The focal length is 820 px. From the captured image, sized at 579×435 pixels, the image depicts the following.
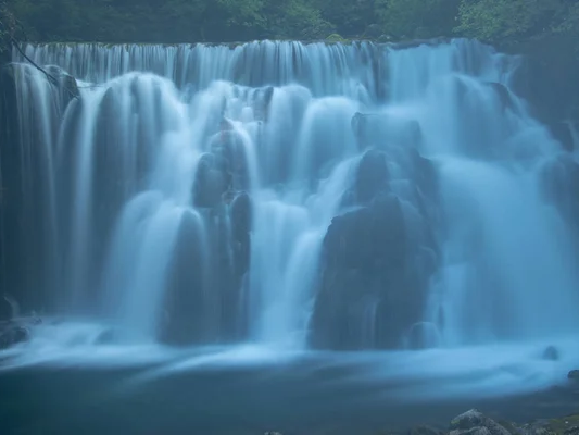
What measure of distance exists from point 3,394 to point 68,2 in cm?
1481

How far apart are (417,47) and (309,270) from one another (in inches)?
358

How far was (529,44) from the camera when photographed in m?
25.3

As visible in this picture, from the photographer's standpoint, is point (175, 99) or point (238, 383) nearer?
point (238, 383)

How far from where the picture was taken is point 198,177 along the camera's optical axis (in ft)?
67.4

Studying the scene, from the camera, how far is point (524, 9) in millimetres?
25770

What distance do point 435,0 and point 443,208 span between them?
1063cm

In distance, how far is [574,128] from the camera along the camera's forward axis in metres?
23.5

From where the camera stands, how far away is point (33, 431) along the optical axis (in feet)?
44.9

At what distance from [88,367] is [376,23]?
709 inches

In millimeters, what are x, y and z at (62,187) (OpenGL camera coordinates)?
(-5819, 766, -21023)

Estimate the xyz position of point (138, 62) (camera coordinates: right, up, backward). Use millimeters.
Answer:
(-4306, 4414, -23422)

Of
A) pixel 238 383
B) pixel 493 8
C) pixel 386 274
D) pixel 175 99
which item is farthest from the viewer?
pixel 493 8

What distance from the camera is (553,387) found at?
49.9 ft

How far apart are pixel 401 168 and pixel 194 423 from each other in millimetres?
9476

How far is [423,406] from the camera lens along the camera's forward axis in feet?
47.1

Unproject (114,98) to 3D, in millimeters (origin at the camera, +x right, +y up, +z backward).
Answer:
(-4619, 3142, -21682)

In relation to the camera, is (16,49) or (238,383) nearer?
(238,383)

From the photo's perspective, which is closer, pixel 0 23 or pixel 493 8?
pixel 0 23

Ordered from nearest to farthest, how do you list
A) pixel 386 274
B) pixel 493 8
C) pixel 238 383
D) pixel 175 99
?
pixel 238 383, pixel 386 274, pixel 175 99, pixel 493 8

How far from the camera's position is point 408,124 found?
73.5 ft

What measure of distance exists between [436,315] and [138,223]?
7.58 meters

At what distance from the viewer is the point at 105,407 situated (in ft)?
48.2
